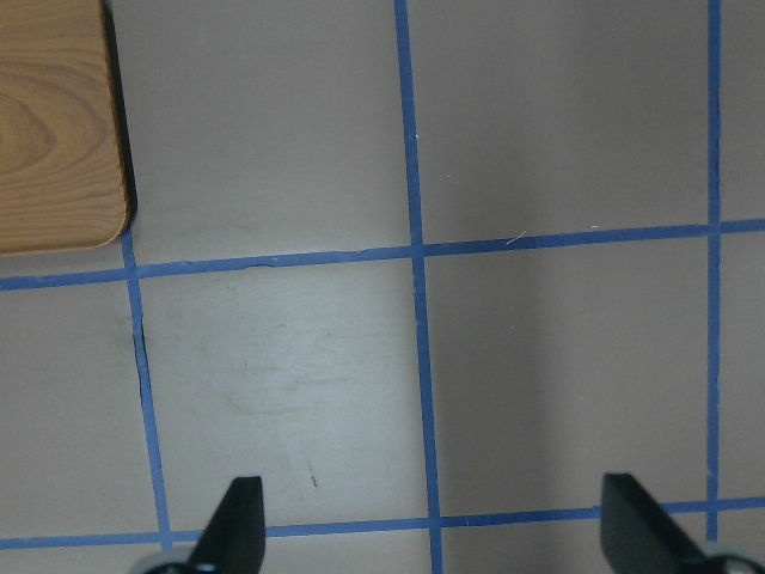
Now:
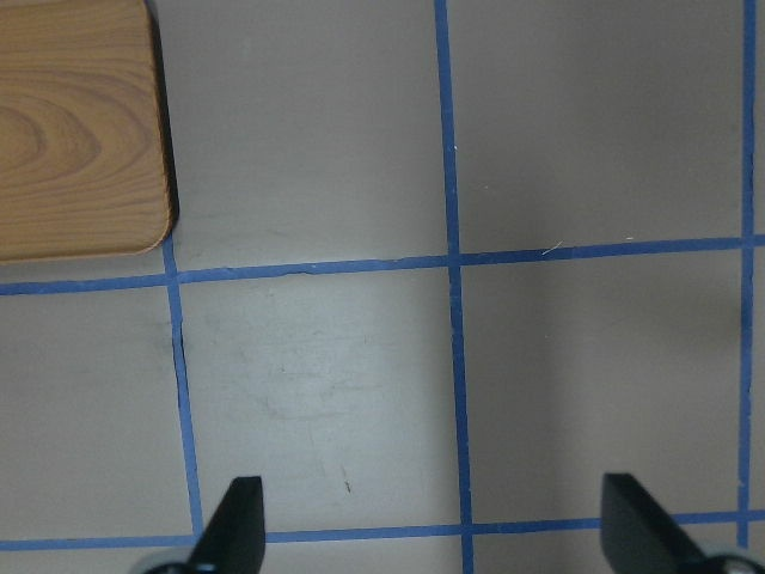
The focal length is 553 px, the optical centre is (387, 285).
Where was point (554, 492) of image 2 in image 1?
[522, 484]
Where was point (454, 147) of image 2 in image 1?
[416, 136]
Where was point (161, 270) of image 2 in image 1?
[121, 265]
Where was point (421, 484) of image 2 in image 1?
[388, 478]
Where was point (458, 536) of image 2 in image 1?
[426, 529]
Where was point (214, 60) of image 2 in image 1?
[169, 49]
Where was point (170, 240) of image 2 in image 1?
[128, 234]
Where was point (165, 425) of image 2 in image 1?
[128, 421]
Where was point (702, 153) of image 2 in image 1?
[667, 139]
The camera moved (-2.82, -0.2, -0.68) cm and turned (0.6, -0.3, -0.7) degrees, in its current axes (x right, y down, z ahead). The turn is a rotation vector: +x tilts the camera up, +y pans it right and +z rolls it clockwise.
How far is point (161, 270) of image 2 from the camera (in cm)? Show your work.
Match in image 1: (121, 265)
Lens distortion: small
Corrected for the turn = (121, 265) rotated by (-0.6, 0.3, 0.7) degrees = (125, 268)
Disparity in x = 125 - 161 = -36 px
Pixels from centre = 125 - 387 = -262 px
Depth = (focal length × move right - pixels from centre × move ahead) / disparity = (553 × (-2.82) - (-262) × (-0.68)) / (-36) = (-1559.46 - 178.16) / (-36) = -1737.62 / (-36) = 48.3 cm
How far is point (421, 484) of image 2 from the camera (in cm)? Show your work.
Match in image 1: (388, 478)
Lens distortion: small
Corrected for the turn = (388, 478) rotated by (-0.6, 0.3, 0.7) degrees = (389, 485)
Disparity in x = 389 - 421 = -32 px
Pixels from centre = 389 - 387 = 2 px
Depth = (focal length × move right - pixels from centre × move ahead) / disparity = (553 × (-2.82) - 2 × (-0.68)) / (-32) = (-1559.46 - (-1.36)) / (-32) = -1558.1 / (-32) = 48.7 cm
